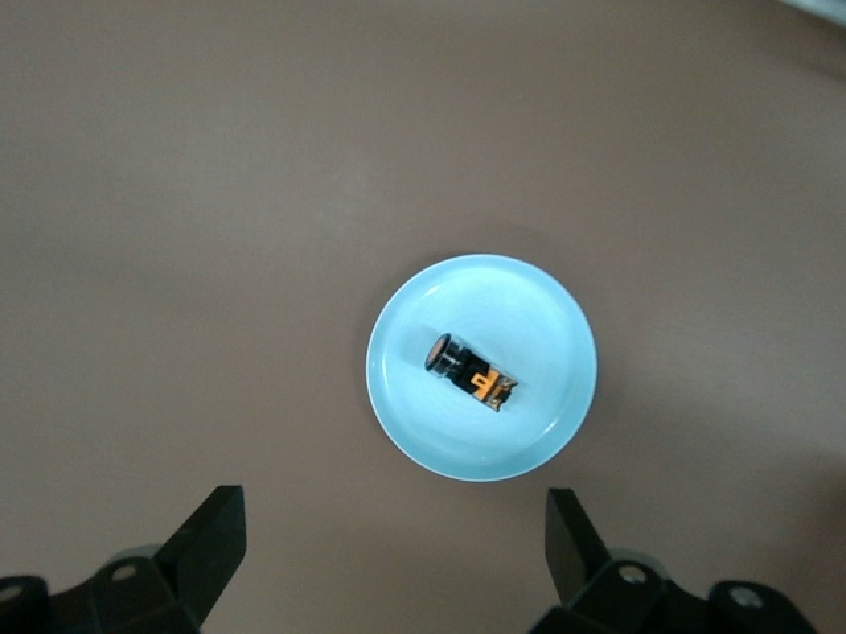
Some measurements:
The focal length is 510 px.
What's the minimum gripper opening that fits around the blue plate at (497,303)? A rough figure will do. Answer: Maybe 19 cm.
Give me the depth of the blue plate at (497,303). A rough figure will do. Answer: Roughly 42 cm from the viewpoint.
